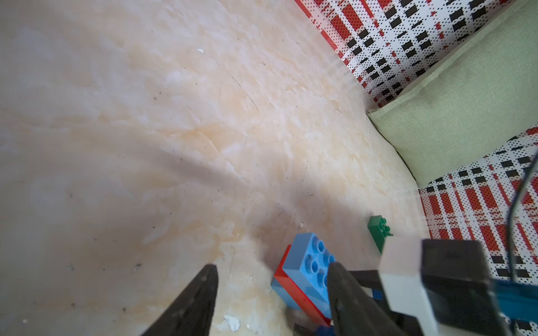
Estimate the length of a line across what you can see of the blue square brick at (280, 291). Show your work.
Physical size ≈ 3.6 cm
Opposite edges: (271, 281), (296, 309)
Apparent size = √((296 - 271)² + (309 - 281)²) = 38 px
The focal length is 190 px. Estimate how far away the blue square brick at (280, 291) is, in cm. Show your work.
Depth = focal length × physical size / apparent size = 190 × 3.6 / 38 = 18.0 cm
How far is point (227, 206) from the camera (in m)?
0.176
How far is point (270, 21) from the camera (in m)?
0.327
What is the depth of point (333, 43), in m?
0.526
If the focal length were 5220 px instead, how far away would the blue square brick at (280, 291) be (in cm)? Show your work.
Depth = focal length × physical size / apparent size = 5220 × 3.6 / 38 = 494.5 cm
